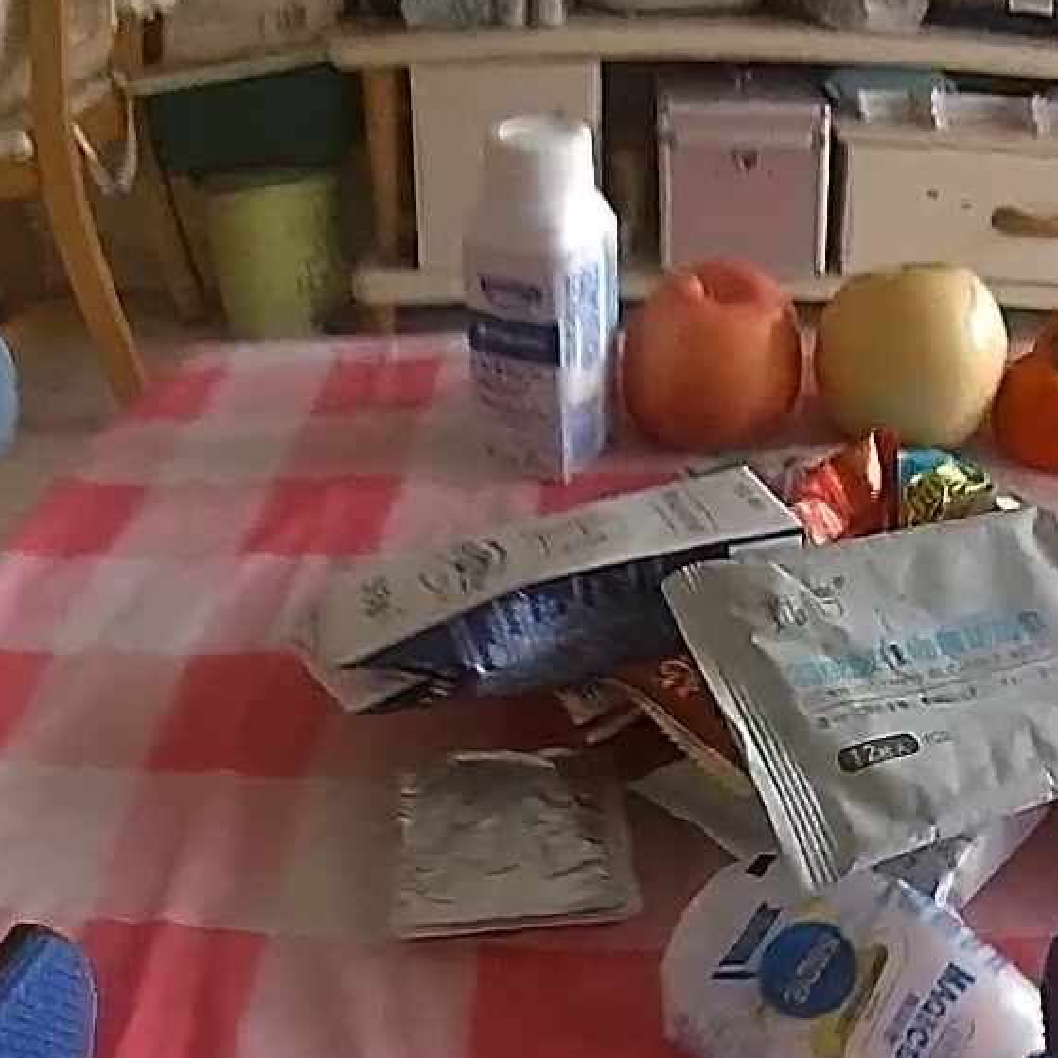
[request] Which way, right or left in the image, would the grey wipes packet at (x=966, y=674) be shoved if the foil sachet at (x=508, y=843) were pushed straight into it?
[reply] right
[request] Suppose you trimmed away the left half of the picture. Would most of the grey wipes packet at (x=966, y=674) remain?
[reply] yes
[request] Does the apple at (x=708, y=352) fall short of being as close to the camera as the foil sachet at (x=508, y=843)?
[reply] yes
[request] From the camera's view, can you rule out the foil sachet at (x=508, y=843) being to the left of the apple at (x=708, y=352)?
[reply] no
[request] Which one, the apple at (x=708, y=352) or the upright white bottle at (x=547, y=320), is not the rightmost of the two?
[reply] the upright white bottle
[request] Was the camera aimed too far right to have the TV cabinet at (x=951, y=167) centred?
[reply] no
